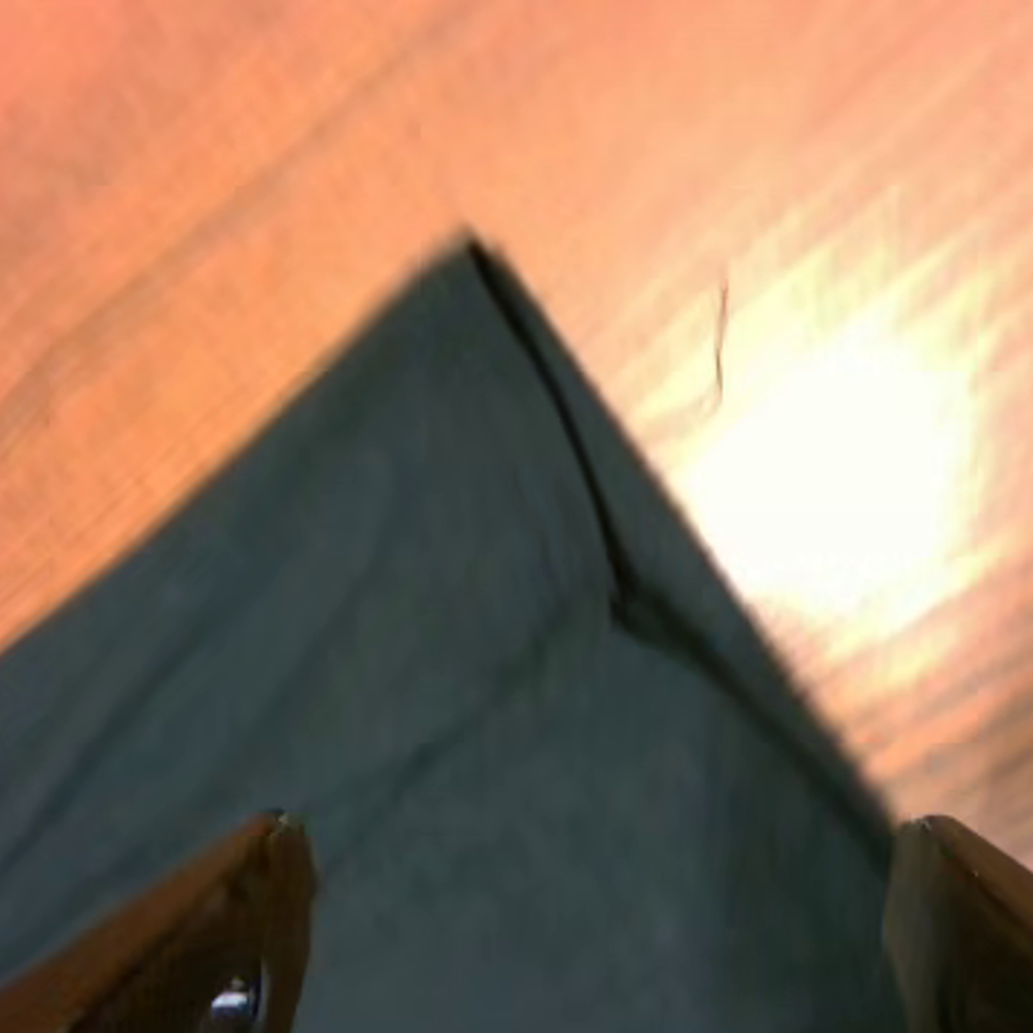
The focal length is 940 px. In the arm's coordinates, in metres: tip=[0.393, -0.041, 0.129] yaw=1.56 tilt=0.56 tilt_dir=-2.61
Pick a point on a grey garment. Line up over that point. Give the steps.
Grey garment: at (416, 648)
Going straight down, the gripper lands at: (775, 691)
Error right in the picture: about -0.097 m
Error up in the picture: about 0.007 m
Picture right, in the arm's axes = (cos(yaw), sin(yaw)) = (cos(1.56), sin(1.56)) = (0.011, 1.000)
Picture up, in the arm's axes = (-sin(yaw), cos(yaw)) = (-1.000, 0.011)
Move = error right * picture right + error up * picture up = -0.097 * (0.011, 1.000) + 0.007 * (-1.000, 0.011) = (-0.008, -0.097) m
Goal = tip + move = (0.393, -0.041) + (-0.008, -0.097) = (0.385, -0.138) m
Distance to move = sqrt((-0.008)^2 + (-0.097)^2) = 0.097 m
Already lined up (within 0.02 m)? 0.097 >= 0.02, so no
